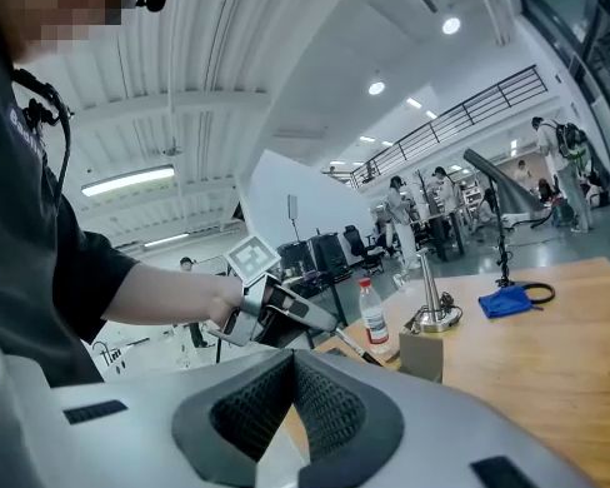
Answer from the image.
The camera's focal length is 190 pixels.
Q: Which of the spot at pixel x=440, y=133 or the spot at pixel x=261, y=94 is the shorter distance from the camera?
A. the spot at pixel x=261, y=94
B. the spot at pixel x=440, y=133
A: A. the spot at pixel x=261, y=94
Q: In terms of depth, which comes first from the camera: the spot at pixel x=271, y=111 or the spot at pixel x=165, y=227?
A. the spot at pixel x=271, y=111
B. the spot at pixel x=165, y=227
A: A. the spot at pixel x=271, y=111
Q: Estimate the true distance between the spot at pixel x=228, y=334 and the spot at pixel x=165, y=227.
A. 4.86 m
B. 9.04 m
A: A. 4.86 m
